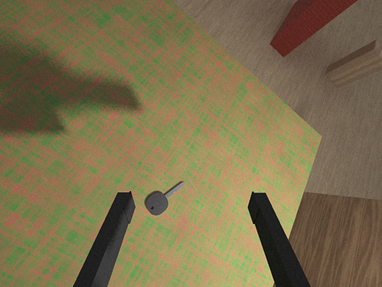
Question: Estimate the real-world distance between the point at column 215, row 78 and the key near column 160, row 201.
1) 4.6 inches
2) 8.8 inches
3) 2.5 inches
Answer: 2)

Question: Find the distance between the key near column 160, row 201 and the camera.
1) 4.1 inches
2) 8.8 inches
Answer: 2)

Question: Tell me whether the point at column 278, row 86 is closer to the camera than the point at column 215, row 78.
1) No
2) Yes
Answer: 1)

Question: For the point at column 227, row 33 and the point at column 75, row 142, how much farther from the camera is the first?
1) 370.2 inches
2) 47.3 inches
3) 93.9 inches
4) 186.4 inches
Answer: 2)

